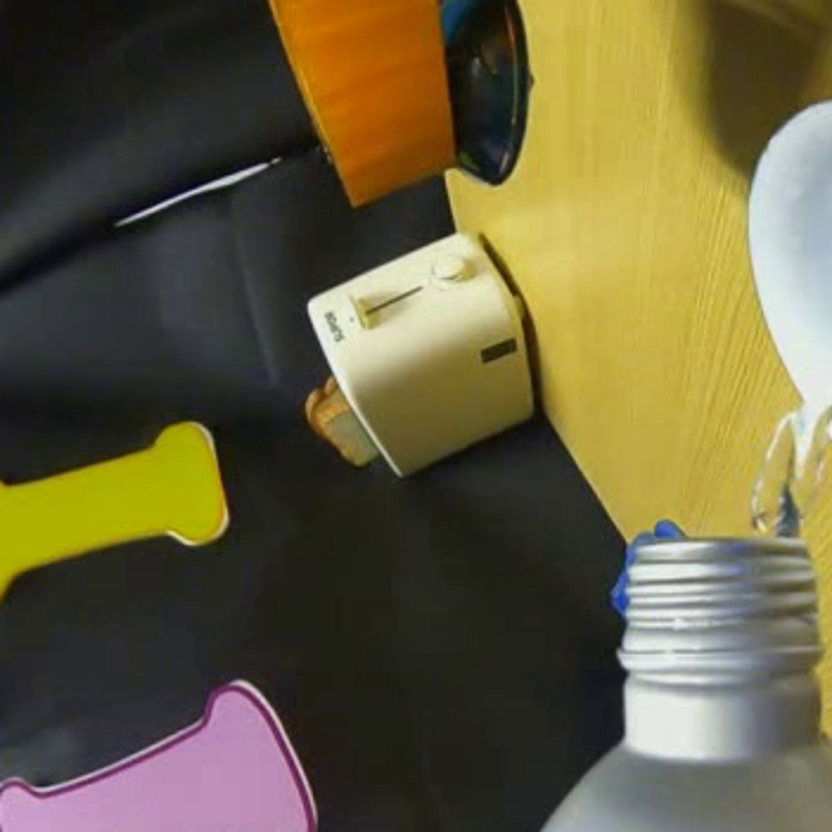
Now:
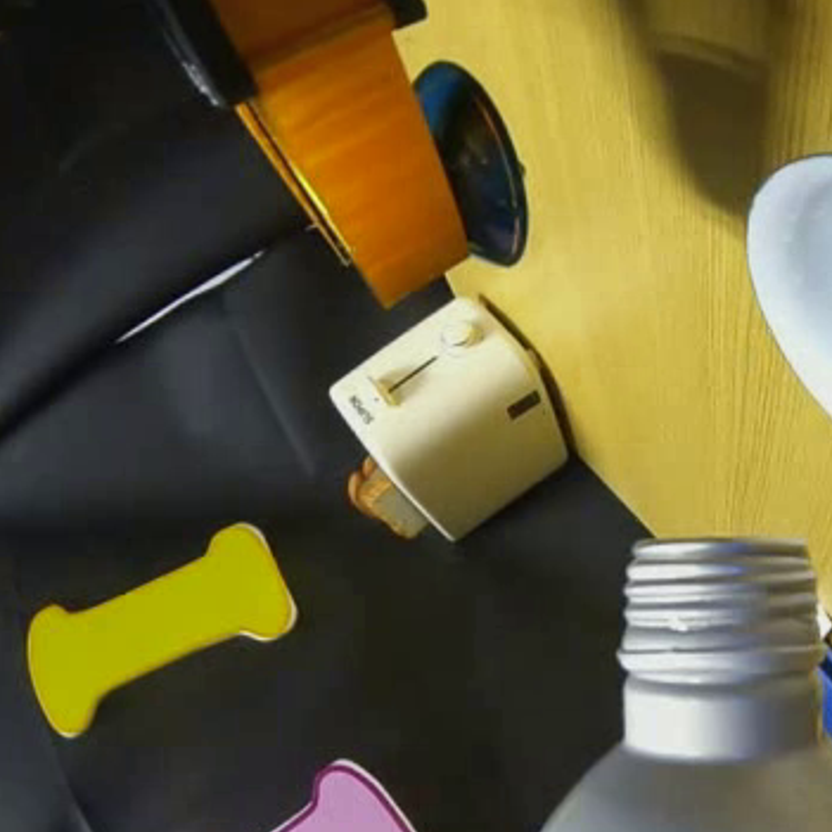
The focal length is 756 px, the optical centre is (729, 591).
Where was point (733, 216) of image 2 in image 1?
[746, 172]
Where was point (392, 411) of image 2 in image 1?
[365, 333]
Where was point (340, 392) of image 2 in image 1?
[317, 306]
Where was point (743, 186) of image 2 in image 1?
[763, 132]
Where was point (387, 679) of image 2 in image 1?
[305, 603]
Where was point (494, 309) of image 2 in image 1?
[490, 249]
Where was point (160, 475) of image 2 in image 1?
[125, 362]
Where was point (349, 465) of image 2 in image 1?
[311, 382]
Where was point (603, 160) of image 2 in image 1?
[632, 115]
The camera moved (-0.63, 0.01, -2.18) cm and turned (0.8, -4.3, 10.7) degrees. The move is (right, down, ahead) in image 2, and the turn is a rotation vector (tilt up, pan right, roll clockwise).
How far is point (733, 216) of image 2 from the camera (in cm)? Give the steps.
Match in image 1: (746, 172)
Lens distortion: too large to triangulate
Depth ≈ 25.1 cm
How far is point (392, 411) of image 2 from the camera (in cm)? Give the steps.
Match in image 1: (365, 333)
Lens distortion: too large to triangulate
Depth ≈ 55.9 cm
